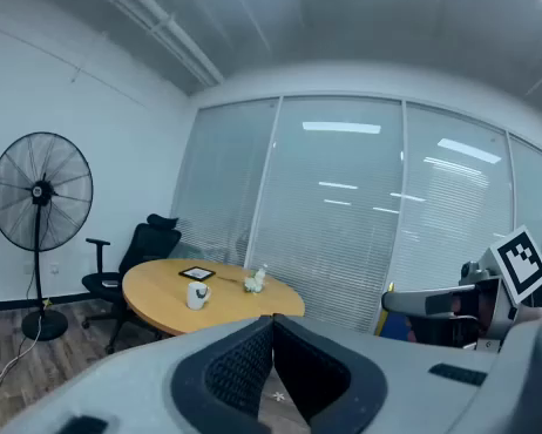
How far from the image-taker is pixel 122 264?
1.293m

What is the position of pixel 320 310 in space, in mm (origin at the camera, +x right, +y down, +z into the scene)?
(379, 696, 1206)

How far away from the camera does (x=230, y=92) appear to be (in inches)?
70.35

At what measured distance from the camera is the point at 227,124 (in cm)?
174.5

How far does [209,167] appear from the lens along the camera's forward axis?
173.8cm

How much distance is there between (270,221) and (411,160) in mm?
1203

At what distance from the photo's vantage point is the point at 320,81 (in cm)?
145.1

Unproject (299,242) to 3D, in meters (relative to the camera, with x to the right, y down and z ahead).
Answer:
(0.220, 0.192, 1.334)

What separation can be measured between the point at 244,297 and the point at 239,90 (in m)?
2.044

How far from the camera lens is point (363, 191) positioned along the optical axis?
1.233m

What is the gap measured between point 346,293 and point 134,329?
186.6 centimetres

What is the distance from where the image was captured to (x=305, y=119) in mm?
1460

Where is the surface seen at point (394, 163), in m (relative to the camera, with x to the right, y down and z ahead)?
(0.936, -0.412, 1.176)

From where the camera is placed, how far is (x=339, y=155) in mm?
1324

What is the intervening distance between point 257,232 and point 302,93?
136.0cm

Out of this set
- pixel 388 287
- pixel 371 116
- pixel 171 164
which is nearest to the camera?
pixel 388 287

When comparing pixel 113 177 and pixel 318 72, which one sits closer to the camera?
pixel 113 177

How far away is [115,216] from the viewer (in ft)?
4.556

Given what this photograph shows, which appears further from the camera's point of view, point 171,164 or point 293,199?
point 171,164

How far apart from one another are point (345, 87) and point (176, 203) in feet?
6.782

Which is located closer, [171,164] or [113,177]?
[113,177]

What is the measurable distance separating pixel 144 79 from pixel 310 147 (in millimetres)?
1898

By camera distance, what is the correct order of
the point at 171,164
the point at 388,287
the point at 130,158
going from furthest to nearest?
the point at 171,164 → the point at 130,158 → the point at 388,287
